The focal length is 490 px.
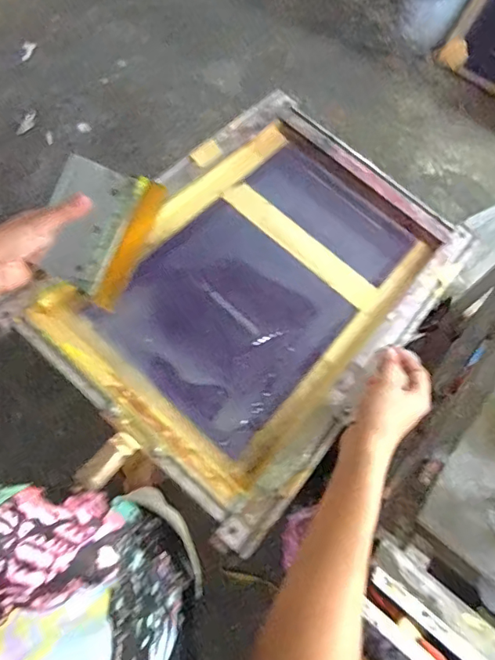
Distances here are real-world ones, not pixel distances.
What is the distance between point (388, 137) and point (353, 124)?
6.04 inches

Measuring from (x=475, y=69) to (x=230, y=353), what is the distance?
206.4 centimetres

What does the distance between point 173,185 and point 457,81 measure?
196.1 cm

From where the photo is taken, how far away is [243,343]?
2.117 ft

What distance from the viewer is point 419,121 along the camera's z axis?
2.076 meters

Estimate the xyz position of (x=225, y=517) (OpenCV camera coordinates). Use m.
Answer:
(-0.023, 0.195, 0.523)

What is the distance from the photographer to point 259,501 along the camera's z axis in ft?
1.770

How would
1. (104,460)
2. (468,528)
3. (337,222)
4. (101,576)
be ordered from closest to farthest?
(101,576), (104,460), (468,528), (337,222)

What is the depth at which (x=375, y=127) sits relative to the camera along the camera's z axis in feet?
6.527

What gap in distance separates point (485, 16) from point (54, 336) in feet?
7.248

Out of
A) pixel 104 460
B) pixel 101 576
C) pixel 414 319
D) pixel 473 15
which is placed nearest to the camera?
pixel 101 576

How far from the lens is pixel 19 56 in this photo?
2211 mm

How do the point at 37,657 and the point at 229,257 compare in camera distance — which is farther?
the point at 229,257

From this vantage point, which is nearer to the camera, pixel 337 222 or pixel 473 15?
pixel 337 222

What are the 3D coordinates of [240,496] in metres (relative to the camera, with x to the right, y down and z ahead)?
(-0.009, 0.178, 0.537)

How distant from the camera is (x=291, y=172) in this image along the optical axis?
30.31 inches

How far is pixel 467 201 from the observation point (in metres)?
1.935

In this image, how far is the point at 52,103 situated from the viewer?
6.701 ft

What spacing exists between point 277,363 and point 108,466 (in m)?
0.244

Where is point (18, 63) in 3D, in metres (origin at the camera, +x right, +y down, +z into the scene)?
(-1.068, -1.250, 2.224)

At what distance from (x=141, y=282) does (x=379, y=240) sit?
365mm

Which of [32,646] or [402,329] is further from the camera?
[402,329]

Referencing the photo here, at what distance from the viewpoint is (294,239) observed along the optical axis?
2.426 ft
